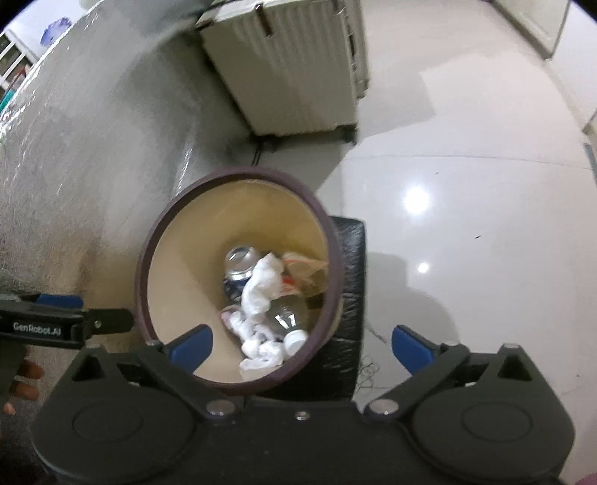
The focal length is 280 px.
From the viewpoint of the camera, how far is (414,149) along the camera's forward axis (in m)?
0.810

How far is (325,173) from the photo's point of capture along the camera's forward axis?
856 millimetres

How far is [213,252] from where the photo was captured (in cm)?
41.2

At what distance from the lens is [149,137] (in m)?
0.402

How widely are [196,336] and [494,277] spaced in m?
0.801

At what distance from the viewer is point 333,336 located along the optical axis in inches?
19.04

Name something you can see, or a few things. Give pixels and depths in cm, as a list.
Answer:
- bottle (288, 318): 36.3 cm

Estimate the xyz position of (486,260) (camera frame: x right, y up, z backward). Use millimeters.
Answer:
(522, -2, -673)

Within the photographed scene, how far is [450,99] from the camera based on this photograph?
83.0 centimetres

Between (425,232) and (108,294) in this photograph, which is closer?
(108,294)

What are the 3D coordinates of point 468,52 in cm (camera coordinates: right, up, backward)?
(78.9, 99.8, -87.7)

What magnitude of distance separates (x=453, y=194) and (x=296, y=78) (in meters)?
0.566

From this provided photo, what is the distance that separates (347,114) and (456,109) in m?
0.456

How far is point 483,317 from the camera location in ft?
2.095

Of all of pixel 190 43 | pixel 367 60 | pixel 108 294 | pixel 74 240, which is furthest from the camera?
pixel 367 60

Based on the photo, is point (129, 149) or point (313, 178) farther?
point (313, 178)

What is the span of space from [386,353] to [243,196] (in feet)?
1.822

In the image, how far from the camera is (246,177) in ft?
1.000
